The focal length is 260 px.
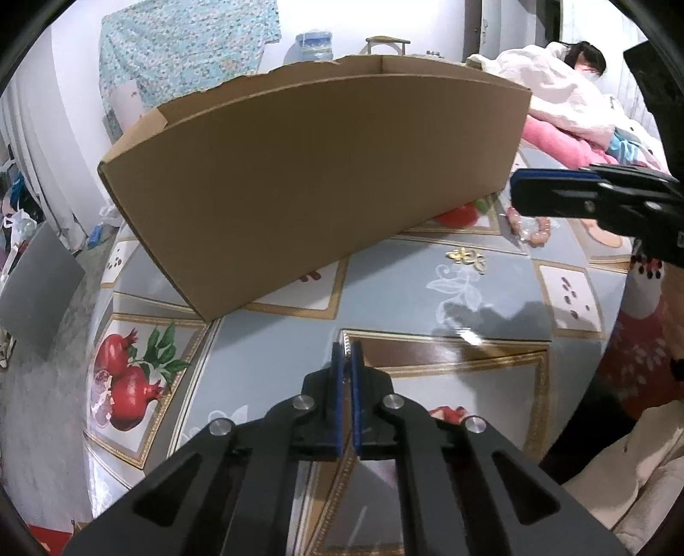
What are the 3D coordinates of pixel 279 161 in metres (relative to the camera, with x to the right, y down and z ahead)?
(-0.026, -0.052, 0.097)

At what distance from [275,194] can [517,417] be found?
16.1cm

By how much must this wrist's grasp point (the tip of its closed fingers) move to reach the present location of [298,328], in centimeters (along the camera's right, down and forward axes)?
(-2.4, -1.3, 1.1)

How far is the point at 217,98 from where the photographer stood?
0.19 metres

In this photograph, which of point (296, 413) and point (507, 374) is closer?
point (296, 413)

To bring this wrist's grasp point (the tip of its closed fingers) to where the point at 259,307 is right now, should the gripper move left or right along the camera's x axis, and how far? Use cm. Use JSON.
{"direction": "left", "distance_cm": 4.9}

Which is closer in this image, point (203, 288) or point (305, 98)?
point (305, 98)

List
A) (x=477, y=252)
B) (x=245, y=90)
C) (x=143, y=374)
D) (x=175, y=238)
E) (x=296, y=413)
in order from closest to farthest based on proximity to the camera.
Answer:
(x=296, y=413) < (x=175, y=238) < (x=143, y=374) < (x=477, y=252) < (x=245, y=90)

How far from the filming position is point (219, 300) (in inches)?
5.41

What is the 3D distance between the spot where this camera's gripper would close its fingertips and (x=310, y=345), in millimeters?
18

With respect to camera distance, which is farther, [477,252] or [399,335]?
[477,252]

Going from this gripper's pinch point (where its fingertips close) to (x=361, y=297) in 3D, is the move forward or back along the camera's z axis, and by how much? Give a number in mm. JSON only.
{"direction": "forward", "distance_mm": 21}

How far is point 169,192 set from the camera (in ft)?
0.26

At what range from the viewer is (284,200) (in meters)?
0.11

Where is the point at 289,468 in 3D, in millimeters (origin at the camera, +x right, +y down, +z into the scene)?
(-14, 47, 56)

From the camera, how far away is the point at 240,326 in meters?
0.14

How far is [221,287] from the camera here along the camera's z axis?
5.15 inches

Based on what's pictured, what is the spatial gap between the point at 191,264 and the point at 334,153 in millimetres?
84

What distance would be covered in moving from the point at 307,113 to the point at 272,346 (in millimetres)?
114

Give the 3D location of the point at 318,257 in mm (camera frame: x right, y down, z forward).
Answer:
(-14, -18, 156)

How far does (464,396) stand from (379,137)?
0.436 ft

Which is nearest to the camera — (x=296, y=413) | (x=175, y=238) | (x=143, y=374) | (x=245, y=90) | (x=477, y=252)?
(x=296, y=413)

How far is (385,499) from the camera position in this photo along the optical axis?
87mm

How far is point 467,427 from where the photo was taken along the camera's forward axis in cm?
6.3

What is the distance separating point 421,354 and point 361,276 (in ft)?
0.20

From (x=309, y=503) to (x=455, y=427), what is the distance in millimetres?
75

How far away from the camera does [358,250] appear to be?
172 millimetres
